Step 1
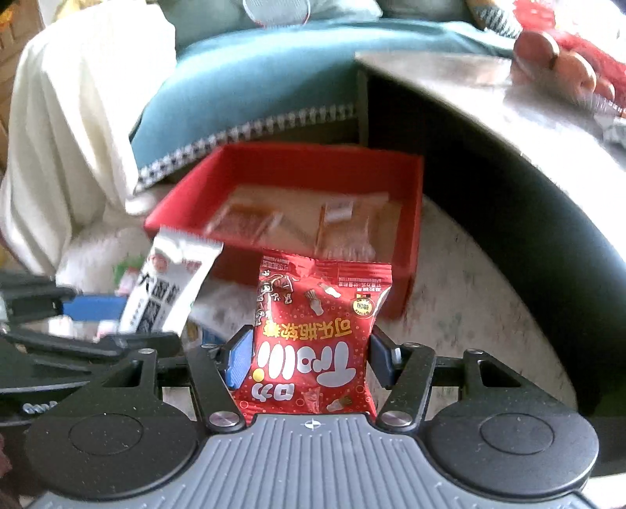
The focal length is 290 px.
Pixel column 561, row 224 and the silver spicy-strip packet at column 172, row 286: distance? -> Approximately 285 millimeters.
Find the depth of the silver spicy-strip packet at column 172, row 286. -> Approximately 169 millimeters.
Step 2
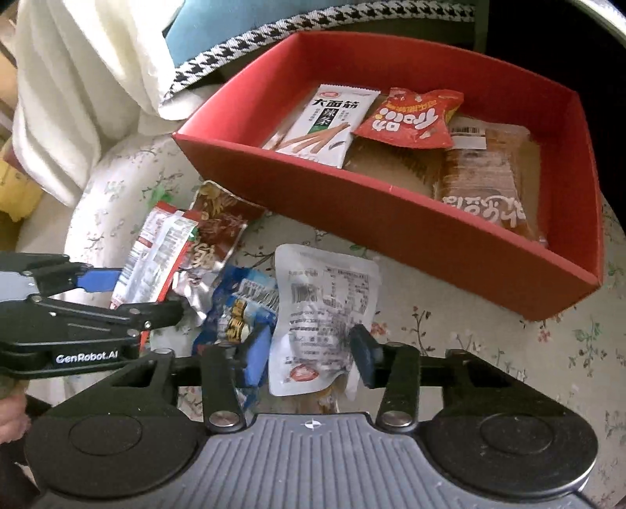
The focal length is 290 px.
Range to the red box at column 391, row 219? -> Approximately 145 millimeters.
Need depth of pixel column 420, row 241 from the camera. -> Approximately 149 millimeters.
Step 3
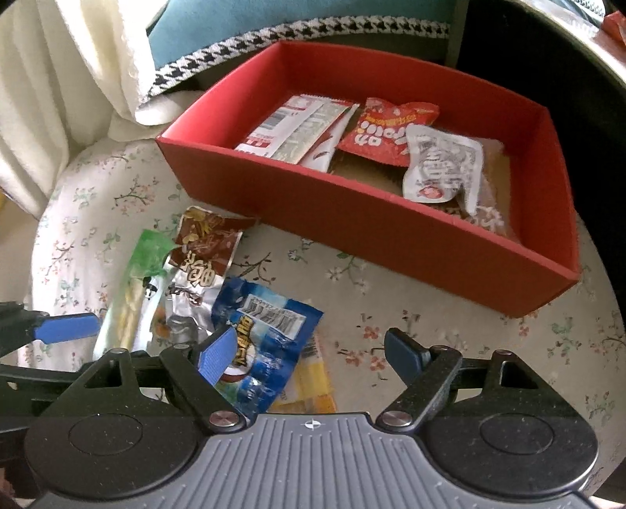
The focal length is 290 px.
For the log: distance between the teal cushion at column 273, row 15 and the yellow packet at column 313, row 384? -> Approximately 327 millimeters.
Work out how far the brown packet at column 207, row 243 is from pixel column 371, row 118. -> Approximately 180 millimeters.
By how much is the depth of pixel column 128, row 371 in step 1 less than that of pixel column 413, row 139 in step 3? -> 141 millimeters.
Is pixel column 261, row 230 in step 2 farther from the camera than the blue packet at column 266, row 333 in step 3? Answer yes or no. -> Yes.
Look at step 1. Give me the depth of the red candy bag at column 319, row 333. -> Approximately 131 millimeters.
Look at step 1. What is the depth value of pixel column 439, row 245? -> Approximately 310 millimeters.
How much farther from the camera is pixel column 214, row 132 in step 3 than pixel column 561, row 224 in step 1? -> 56 millimeters.
